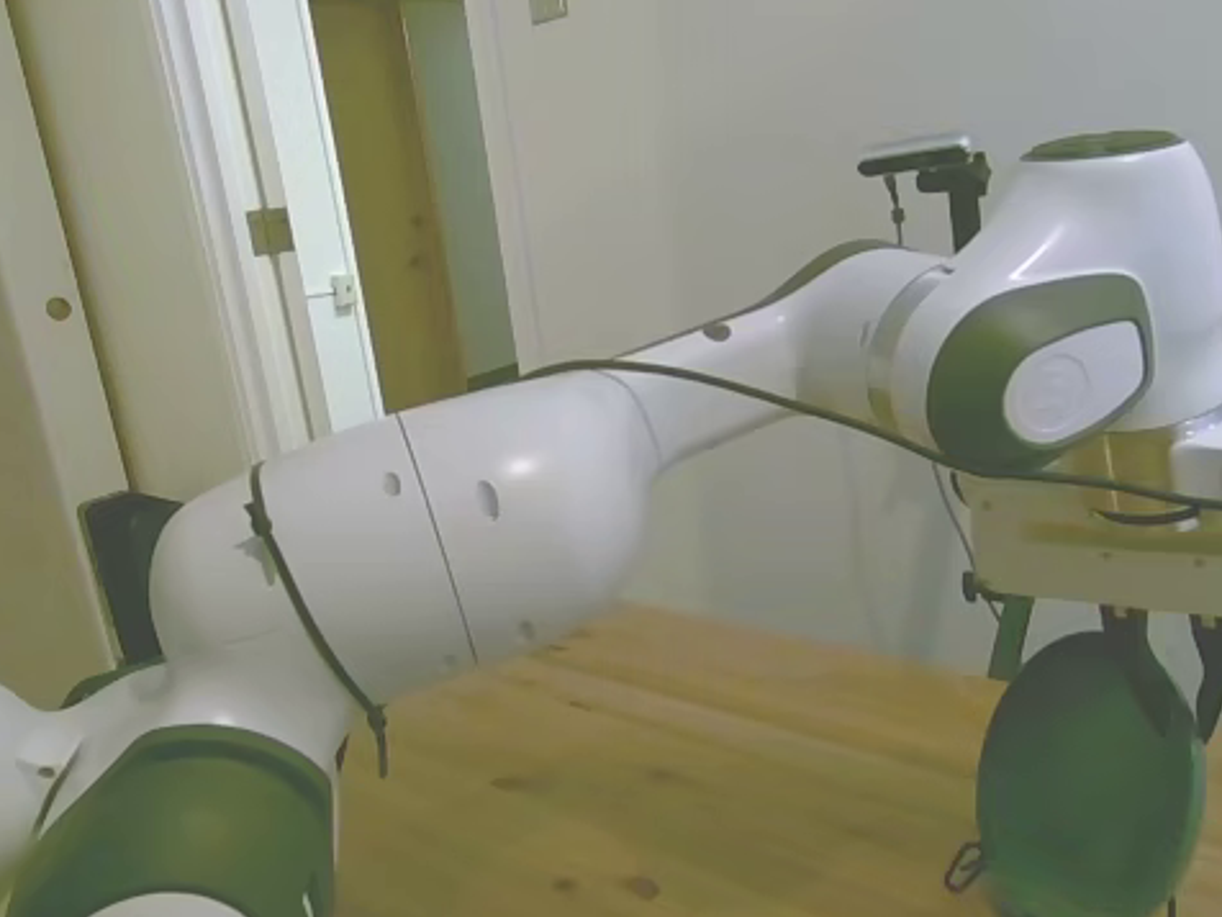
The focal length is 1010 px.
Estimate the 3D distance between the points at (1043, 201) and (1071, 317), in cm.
5.9
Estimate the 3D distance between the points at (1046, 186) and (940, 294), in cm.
6.6
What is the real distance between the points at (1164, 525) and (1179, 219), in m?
0.15
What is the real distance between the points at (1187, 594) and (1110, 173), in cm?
23.2
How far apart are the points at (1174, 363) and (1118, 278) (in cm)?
6.0
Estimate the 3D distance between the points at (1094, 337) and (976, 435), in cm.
6.1
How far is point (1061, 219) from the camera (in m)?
0.43
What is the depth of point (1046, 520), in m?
0.55
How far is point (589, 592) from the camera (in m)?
0.39
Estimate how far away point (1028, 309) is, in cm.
41.5
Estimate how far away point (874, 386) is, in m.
0.46
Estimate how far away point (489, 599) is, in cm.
36.7
